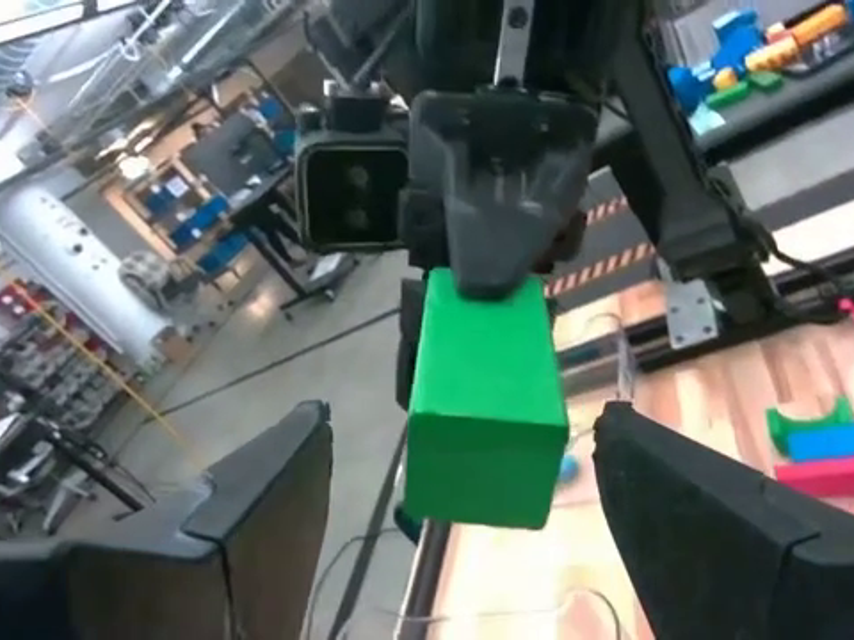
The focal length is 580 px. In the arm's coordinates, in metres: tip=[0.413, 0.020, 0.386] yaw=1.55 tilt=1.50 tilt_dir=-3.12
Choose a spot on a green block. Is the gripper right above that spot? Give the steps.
Green block: at (483, 404)
Where the gripper would land: (465, 425)
Gap right in the image ~ 0.006 m
Gap up in the image ~ -0.001 m
Image right, in the arm's axes = (cos(yaw), sin(yaw)) = (cos(1.55), sin(1.55)) = (0.021, 1.000)
Image up, in the arm's axes = (-sin(yaw), cos(yaw)) = (-1.000, 0.021)
Move = gap right * image right + gap up * image up = 0.006 * (0.021, 1.000) + (-0.001) * (-1.000, 0.021) = (0.001, 0.006) m
Target = tip + move = (0.413, 0.020) + (0.001, 0.006) = (0.414, 0.026) m
Distance to move = sqrt(0.001**2 + 0.006**2) = 0.006 m
Lined up (within 0.02 m)? 0.006 < 0.02, so yes
